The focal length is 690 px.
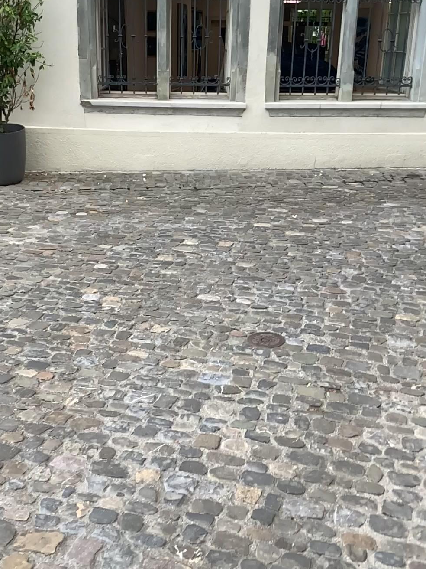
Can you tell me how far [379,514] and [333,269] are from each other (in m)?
2.30

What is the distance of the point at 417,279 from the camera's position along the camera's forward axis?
4.25 meters

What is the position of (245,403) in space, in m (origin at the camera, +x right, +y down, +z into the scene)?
(0.14, 0.50, 2.92)

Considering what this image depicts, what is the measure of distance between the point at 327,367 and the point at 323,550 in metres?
1.19

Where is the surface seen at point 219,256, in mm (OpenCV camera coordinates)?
(44, -184, 4662)

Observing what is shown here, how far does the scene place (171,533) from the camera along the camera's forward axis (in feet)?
7.11

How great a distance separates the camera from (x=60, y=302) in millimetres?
3926

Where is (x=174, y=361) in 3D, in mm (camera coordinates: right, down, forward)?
(-184, 363, 3269)

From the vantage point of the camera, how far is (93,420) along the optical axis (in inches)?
110

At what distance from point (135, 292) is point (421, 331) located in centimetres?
160

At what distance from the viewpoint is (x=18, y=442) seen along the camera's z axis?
263 centimetres

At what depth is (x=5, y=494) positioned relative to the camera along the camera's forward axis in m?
2.33

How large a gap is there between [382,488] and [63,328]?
1.87 metres

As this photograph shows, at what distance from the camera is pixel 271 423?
277cm

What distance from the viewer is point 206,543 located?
2131 mm

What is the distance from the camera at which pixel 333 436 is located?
2696 mm
